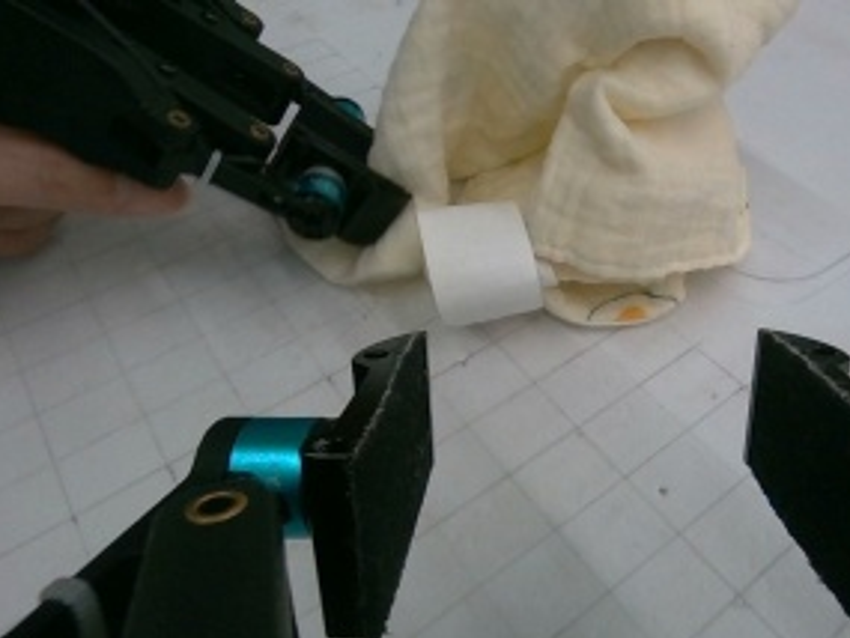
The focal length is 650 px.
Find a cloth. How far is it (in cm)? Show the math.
Pixel: (553, 108)
Edges: (382, 110), (741, 171)
Apparent size = √((741 − 382)² + (171 − 110)²) = 364 px
True size ≈ 10.6 cm
Distance from the camera = focal length × true size / apparent size = 650 × 10.6 / 364 = 18.9 cm
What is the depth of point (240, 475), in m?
0.073
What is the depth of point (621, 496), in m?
0.168
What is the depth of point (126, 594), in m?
0.065
